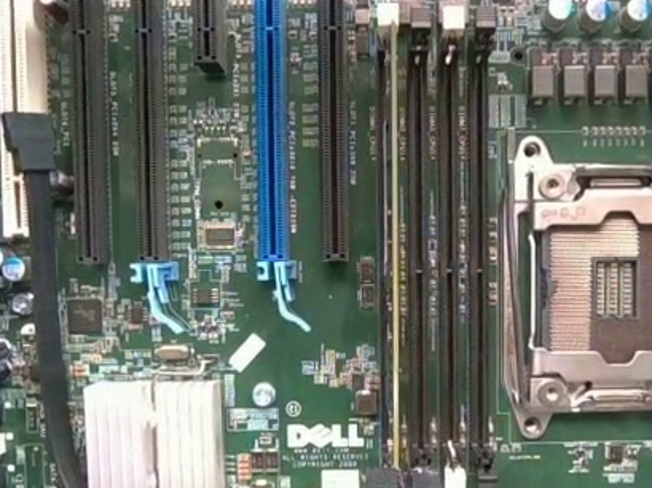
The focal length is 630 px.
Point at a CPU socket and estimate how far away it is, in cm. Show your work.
Position in the image: (620, 289)
Edges: (612, 166), (616, 410)
Size in the image = sqrt((616 - 612)^2 + (410 - 166)^2) = 244 px
Physical size ≈ 8.3 cm
Depth = focal length * physical size / size in the image = 630 * 8.3 / 244 = 21.4 cm
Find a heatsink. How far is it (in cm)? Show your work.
Position in the image: (153, 444)
Edges: (87, 446), (222, 440)
Size in the image = sqrt((222 - 87)^2 + (446 - 440)^2) = 135 px
Physical size ≈ 4.5 cm
Depth = focal length * physical size / size in the image = 630 * 4.5 / 135 = 21.0 cm
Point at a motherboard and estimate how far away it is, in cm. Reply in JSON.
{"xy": [257, 114], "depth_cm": 20.8}
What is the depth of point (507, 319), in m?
0.216
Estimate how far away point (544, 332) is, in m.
0.215
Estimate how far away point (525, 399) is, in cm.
21.6
